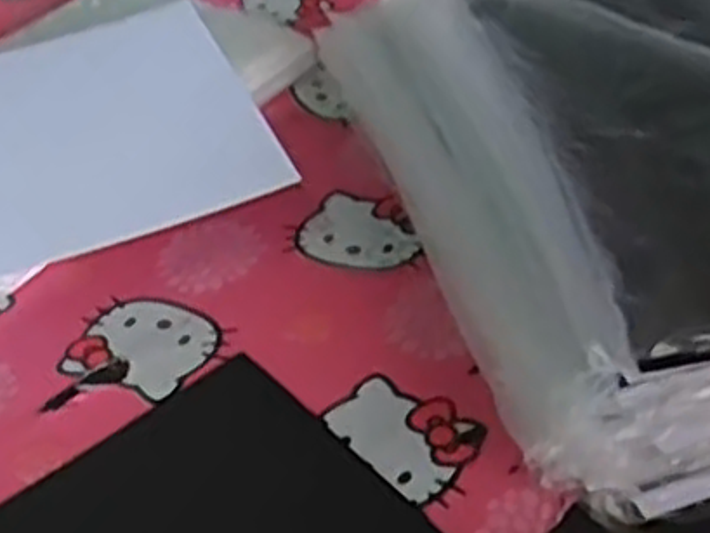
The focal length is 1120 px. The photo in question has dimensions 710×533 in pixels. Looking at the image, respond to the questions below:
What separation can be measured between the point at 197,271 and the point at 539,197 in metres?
0.222

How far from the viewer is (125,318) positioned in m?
0.662

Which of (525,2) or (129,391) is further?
(525,2)

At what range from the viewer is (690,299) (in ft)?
1.732

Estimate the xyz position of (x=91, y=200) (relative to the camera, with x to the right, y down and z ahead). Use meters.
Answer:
(-0.169, -0.042, 0.710)

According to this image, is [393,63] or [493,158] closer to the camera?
[493,158]

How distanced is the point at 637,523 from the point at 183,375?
250mm

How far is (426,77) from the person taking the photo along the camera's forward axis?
69.1cm

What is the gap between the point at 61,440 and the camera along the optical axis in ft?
1.961

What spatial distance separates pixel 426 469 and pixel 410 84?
0.834ft

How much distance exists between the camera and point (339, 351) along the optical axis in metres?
0.625

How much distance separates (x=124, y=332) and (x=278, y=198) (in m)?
0.136

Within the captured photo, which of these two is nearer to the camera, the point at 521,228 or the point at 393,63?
the point at 521,228

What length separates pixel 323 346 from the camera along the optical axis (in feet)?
2.066

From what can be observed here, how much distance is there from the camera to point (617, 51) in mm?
651

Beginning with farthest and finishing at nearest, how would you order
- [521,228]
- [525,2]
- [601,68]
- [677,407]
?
1. [525,2]
2. [601,68]
3. [521,228]
4. [677,407]

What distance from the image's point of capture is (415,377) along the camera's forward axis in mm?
610

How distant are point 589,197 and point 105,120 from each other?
332mm

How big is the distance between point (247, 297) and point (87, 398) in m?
0.109

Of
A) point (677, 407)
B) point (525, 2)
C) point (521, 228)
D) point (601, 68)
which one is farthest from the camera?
point (525, 2)

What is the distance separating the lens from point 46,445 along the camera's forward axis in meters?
0.598

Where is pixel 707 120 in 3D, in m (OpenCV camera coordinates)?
(0.187, -0.078, 0.594)

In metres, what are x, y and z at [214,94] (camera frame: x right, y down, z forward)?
(-0.093, -0.113, 0.729)
